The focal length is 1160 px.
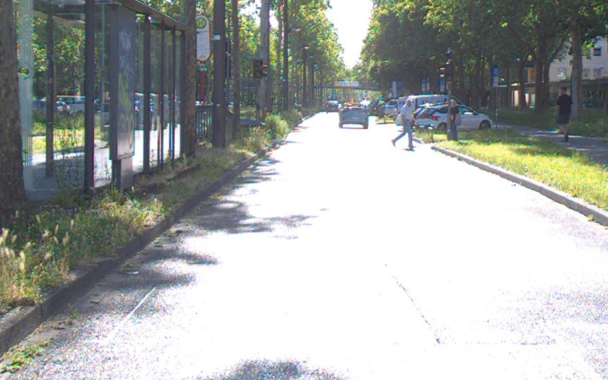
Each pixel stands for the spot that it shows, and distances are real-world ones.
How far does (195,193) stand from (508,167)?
9.62 meters

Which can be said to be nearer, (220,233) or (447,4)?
(220,233)

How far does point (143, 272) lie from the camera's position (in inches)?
408

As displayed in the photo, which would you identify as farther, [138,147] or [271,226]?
[138,147]

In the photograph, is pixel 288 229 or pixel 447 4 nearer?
pixel 288 229

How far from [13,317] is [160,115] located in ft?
37.3

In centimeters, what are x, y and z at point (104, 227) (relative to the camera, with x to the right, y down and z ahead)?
(-189, 33, 1115)

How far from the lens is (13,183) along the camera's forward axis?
35.3ft

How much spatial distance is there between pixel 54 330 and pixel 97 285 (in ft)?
5.71

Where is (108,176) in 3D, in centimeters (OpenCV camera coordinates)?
(-231, -16, 1388)

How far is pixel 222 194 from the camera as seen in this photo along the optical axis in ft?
61.6

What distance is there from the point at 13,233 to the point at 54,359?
3.02 meters

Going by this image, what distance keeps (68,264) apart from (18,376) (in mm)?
2766

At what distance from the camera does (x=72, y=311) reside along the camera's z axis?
27.6 feet

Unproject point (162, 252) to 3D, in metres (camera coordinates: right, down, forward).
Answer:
(-1.41, 0.59, 11.75)

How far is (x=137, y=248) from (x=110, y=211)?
0.77m

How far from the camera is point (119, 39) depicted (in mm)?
14565

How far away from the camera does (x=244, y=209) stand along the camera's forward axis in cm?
1626

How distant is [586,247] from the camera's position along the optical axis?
1259 centimetres

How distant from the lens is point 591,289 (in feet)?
31.7

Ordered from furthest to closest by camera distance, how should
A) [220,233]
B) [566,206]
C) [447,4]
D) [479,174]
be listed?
[447,4] → [479,174] → [566,206] → [220,233]

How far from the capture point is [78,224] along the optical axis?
10.9m

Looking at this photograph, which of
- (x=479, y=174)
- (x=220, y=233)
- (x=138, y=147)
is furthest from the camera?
(x=479, y=174)
